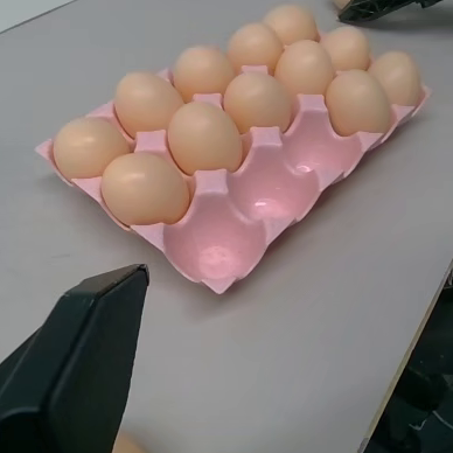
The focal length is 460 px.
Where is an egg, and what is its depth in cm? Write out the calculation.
Location: (144, 188)
Edges: (100, 188), (188, 188)
Span in the image = 188 - 100 = 88 px
True span ≈ 4.2 cm
Depth = focal length × true span / span in the image = 460 × 4.2 / 88 = 22.0 cm
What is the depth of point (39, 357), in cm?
6.5
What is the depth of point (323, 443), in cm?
19.8
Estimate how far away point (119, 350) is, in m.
0.083
